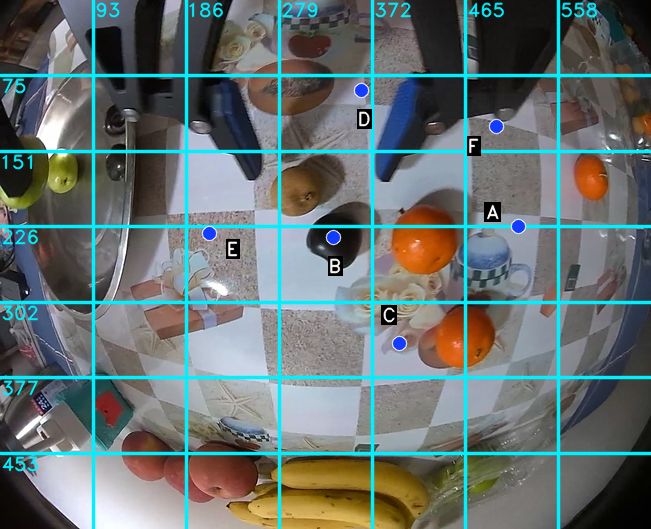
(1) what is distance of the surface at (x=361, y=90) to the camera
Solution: 4.9 inches
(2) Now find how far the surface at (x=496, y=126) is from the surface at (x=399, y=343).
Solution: 6.3 inches
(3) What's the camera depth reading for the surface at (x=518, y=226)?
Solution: 5.2 inches
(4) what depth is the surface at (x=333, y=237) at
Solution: 4.8 inches
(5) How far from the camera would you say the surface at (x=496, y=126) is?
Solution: 4.8 inches
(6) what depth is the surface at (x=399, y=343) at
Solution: 5.9 inches
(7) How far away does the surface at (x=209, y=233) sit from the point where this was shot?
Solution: 5.8 inches
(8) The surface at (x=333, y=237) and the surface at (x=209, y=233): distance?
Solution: 3.1 inches
